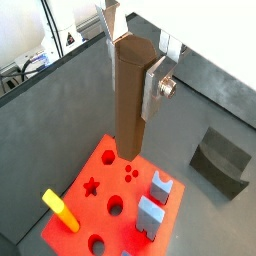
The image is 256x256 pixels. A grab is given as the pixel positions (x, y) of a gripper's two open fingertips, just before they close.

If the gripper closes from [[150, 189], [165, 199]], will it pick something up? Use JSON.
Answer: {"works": false, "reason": "too_narrow"}

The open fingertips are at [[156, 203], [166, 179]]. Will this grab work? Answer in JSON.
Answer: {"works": true}

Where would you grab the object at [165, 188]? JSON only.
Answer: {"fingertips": [[151, 176], [169, 202]]}

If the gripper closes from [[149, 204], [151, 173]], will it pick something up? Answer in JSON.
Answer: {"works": false, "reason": "finger_hits_object"}

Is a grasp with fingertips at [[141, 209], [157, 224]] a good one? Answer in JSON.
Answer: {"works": false, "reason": "too_narrow"}

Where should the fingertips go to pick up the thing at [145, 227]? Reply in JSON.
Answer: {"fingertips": [[135, 202], [163, 231]]}

